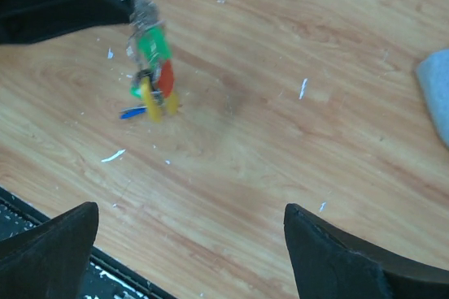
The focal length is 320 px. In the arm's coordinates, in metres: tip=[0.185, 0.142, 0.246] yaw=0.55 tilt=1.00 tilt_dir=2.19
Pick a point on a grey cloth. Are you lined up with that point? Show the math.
Grey cloth: at (442, 74)
Where the gripper would land, going straight down: (220, 211)
Offset right in the picture ≈ 0.243 m
Offset up in the picture ≈ 0.146 m
Picture right, in the arm's axes = (cos(yaw), sin(yaw)) = (cos(0.55), sin(0.55)) = (0.853, 0.523)
Picture up, in the arm's axes = (-sin(yaw), cos(yaw)) = (-0.523, 0.853)
Move = offset right × picture right + offset up × picture up = 0.243 × (0.853, 0.523) + 0.146 × (-0.523, 0.853) = (0.131, 0.252) m
New position = tip + move = (0.185, 0.142) + (0.131, 0.252) = (0.316, 0.394) m
Length of the move = √(0.131² + 0.252²) = 0.284 m
Lined up (within 0.02 m)? 0.284 ≥ 0.02, so no
